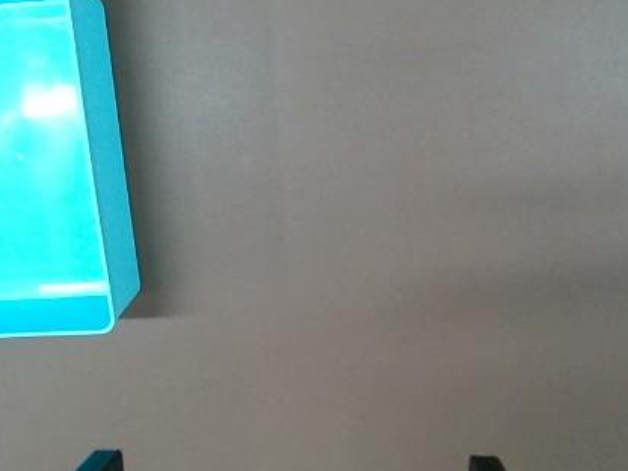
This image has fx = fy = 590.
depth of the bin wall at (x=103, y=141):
0.562 m
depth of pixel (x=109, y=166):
0.570 m
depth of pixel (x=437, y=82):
0.580 m
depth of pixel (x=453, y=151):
0.590 m
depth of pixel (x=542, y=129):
0.582 m
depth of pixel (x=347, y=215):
0.607 m
